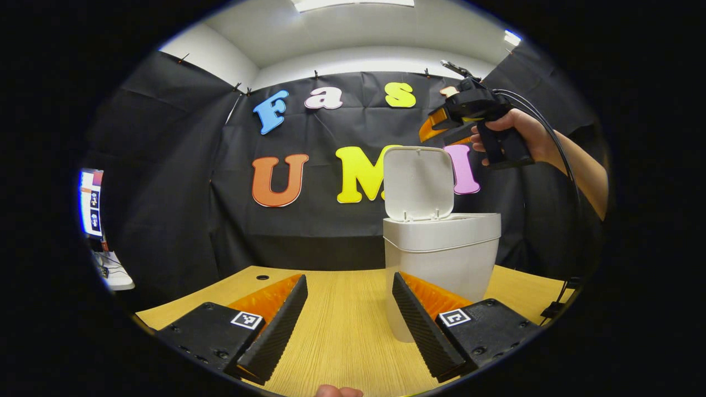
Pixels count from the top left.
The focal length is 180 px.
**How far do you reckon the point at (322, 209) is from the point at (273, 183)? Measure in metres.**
about 0.279 meters

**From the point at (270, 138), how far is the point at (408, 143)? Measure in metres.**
about 0.714 meters

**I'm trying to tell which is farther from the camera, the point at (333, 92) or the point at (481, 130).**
the point at (333, 92)

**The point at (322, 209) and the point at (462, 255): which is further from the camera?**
the point at (322, 209)

